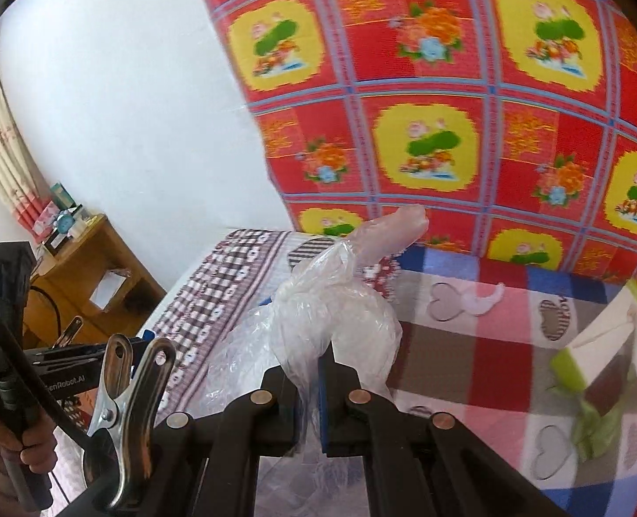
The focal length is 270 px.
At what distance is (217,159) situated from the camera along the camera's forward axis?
421 mm

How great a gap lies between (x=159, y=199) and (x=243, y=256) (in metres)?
0.354

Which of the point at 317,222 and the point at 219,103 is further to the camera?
the point at 317,222

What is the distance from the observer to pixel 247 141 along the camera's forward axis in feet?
1.203

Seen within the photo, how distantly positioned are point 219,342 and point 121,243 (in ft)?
3.483

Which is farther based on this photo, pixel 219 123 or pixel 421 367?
pixel 219 123

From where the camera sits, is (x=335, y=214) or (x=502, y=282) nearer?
(x=502, y=282)

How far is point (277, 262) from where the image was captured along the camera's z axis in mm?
420

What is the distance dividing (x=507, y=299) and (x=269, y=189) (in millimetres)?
382

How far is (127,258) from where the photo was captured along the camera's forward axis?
3.504ft

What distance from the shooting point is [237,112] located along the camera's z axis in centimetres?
33.3

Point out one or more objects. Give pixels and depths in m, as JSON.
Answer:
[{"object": "wooden nightstand", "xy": [92, 265], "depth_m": 1.162}, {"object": "small white scrap", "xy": [487, 302], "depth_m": 0.276}]

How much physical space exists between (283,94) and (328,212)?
0.186 meters

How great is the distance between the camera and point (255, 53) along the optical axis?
0.242 m

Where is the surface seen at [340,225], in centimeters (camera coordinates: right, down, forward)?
(3.4, -5.0, 41.5)

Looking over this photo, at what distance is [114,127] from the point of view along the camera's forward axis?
458 millimetres

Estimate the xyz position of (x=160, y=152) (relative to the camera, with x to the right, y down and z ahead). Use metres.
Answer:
(-0.325, -0.226, 0.463)

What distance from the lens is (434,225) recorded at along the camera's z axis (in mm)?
339
